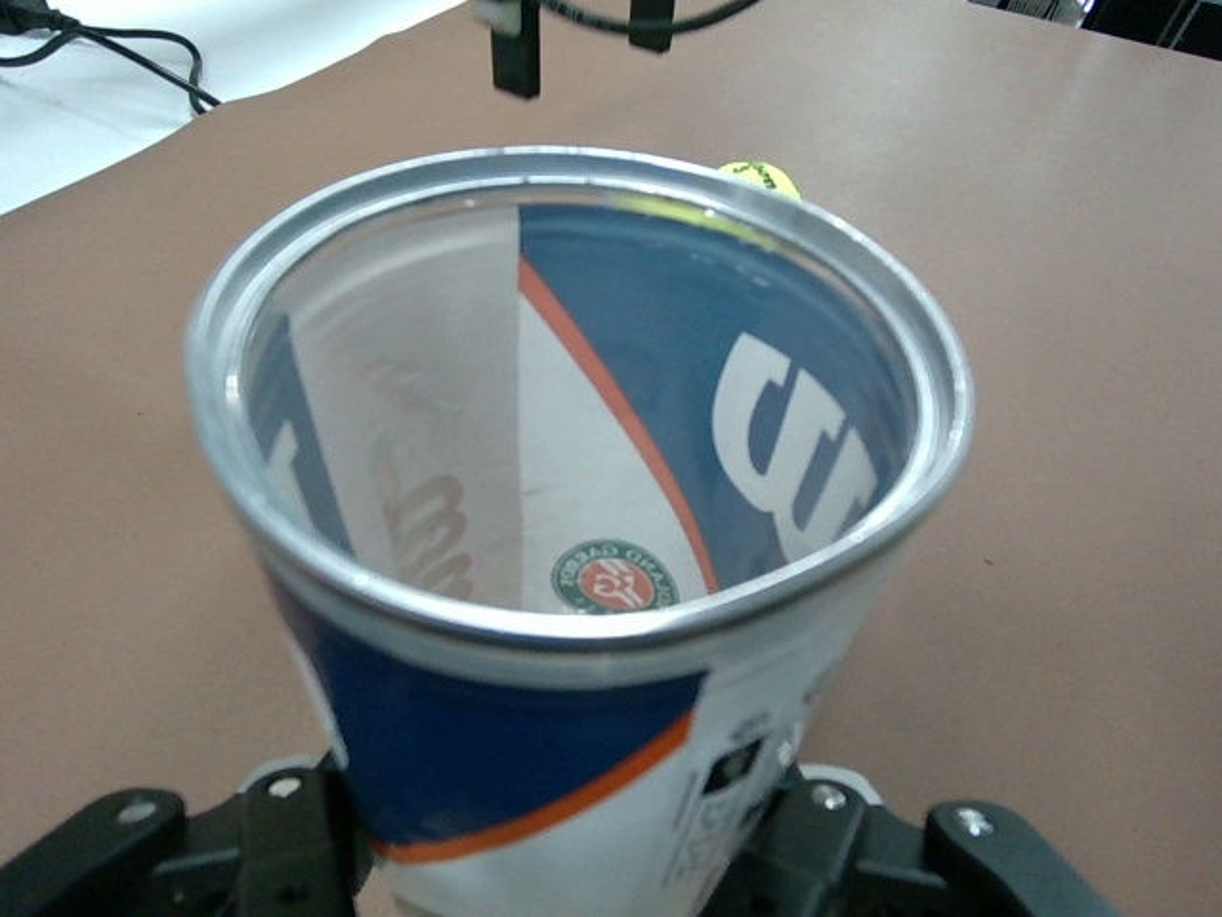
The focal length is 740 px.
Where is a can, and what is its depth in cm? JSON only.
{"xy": [579, 434], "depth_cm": 15.7}
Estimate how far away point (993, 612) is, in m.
0.305
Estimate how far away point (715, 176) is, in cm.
13.2
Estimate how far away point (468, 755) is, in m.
0.078
